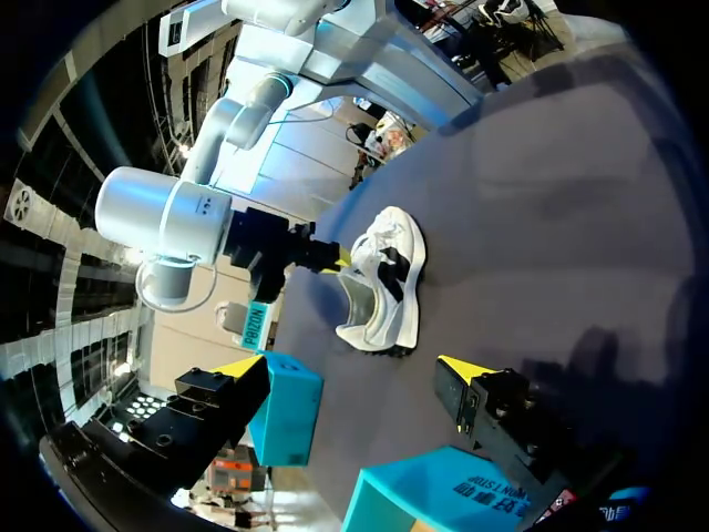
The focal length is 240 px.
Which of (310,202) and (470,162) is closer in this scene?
(470,162)

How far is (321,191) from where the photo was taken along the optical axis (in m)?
2.605

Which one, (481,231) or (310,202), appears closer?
(481,231)

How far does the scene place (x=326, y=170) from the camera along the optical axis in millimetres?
2618

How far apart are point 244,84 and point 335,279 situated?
2.579 ft

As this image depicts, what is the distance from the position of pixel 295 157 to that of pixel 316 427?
102.86 inches

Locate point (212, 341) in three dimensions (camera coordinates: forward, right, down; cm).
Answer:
(215.0, -153.4, 76.8)

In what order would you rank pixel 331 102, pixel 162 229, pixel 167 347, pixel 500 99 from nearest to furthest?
pixel 162 229, pixel 500 99, pixel 167 347, pixel 331 102

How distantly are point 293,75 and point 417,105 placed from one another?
44.6cm

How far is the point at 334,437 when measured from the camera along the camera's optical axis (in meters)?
0.458

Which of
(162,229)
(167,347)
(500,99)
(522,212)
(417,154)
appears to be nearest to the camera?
(162,229)

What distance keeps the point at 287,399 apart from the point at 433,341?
412 mm

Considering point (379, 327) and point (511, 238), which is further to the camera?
point (379, 327)

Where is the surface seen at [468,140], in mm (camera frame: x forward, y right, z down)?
(376, 232, -264)

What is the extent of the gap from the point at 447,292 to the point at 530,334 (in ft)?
0.504

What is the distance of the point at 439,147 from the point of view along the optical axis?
0.451 m

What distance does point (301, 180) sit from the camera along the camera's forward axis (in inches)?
97.37

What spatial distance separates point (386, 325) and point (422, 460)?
0.207 meters

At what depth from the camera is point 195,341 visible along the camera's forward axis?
6.745 feet

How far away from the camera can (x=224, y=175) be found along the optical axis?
5.922 feet

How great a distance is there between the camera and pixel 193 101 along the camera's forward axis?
3.160 meters

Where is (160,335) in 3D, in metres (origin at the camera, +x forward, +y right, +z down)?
(1.846, -2.101, 0.694)

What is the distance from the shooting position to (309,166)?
2.511 m
